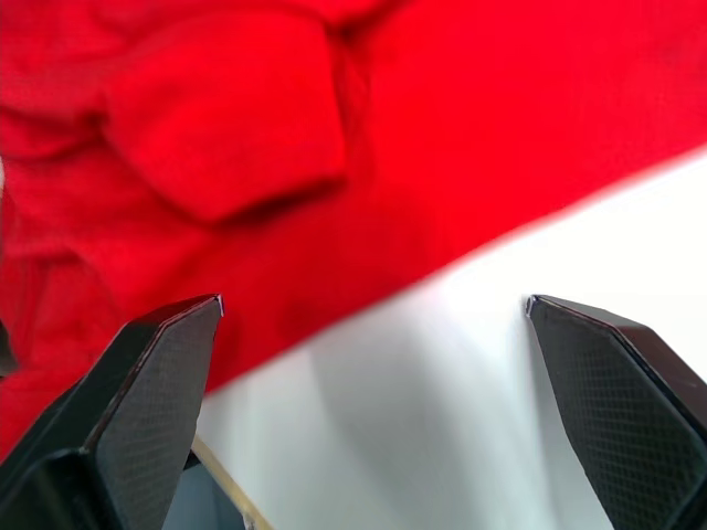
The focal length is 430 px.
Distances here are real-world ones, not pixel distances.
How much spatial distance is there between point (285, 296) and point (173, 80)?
58 mm

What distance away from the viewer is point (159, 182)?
0.104 metres

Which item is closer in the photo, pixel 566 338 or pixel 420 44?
pixel 566 338

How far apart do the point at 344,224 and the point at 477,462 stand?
0.214 feet

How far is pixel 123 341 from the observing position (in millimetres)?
71

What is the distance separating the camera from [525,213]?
4.08 inches

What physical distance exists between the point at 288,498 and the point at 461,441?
0.045m

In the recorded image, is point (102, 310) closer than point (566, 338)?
No

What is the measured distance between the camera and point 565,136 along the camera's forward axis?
103 mm

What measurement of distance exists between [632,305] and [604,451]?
0.039 m

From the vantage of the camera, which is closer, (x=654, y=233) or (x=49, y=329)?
(x=654, y=233)

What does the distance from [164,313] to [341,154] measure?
5.3 cm

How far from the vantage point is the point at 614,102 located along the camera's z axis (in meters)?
0.101

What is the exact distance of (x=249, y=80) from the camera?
0.330ft

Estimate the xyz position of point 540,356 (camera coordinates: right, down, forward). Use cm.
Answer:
(4.4, 2.2, 10.2)

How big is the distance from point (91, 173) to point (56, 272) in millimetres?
32

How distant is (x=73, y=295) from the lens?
126mm

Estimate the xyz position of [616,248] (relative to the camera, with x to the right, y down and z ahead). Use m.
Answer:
(0.061, -0.003, 0.099)

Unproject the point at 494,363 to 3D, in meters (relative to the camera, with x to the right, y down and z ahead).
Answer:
(0.034, 0.024, 0.104)

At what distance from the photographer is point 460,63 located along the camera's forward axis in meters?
0.110

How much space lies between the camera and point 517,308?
0.104 m
